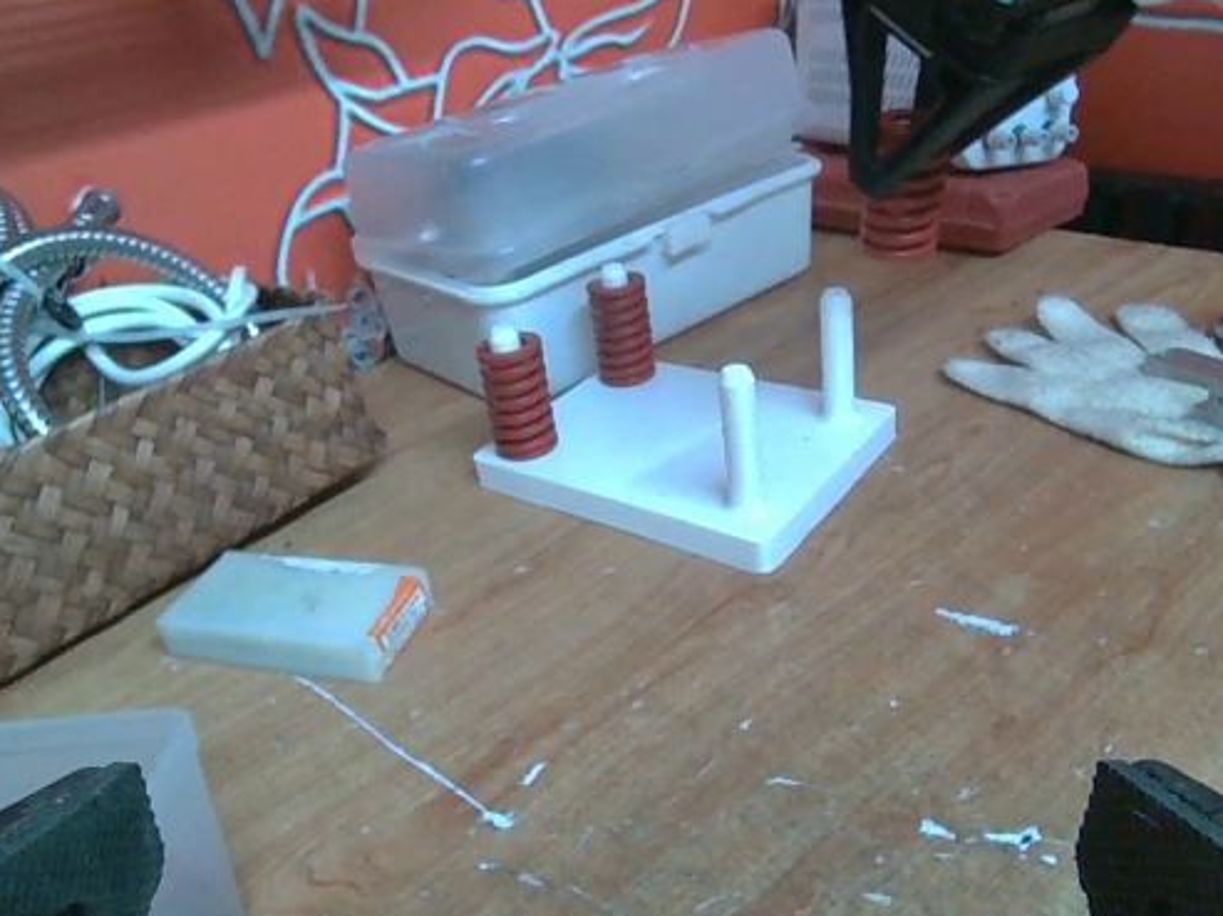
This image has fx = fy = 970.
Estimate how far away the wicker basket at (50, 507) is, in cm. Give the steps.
Actual size: about 8.0 cm
Edges: (32, 440), (114, 618)
Size in pixels = sqrt((114 - 32)^2 + (618 - 440)^2) = 196 px
Distance from the camera = focal length * actual size / size in pixels = 970 * 8.0 / 196 = 39.6 cm
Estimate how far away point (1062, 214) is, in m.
0.651
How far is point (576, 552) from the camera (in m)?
0.403
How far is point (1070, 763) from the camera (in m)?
0.275
